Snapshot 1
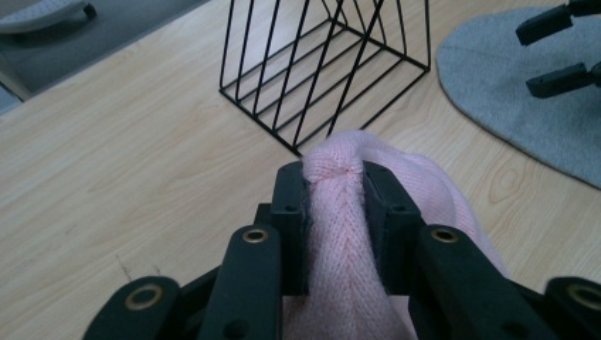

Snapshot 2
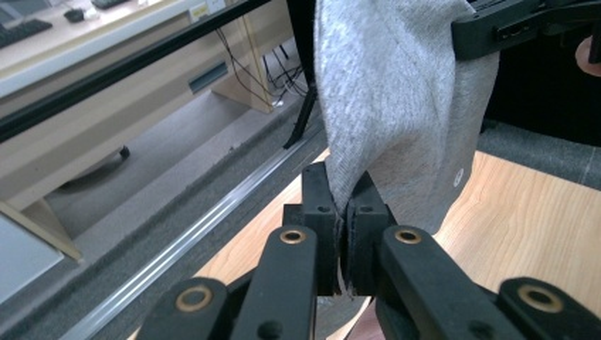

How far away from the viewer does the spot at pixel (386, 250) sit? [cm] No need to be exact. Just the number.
7

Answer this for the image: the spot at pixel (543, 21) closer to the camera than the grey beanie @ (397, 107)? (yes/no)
no

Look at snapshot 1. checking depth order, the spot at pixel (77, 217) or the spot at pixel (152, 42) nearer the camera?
spot at pixel (77, 217)

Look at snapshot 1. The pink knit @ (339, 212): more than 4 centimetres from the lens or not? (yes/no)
yes

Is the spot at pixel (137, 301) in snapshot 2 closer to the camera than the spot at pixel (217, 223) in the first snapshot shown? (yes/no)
no

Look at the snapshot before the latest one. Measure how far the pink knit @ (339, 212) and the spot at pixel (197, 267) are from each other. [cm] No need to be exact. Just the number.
20

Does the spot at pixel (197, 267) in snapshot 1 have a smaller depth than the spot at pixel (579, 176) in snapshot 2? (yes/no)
yes

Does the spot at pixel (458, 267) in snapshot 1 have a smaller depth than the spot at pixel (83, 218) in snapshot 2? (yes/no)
yes

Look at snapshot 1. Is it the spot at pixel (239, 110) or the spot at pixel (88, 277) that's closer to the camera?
spot at pixel (88, 277)

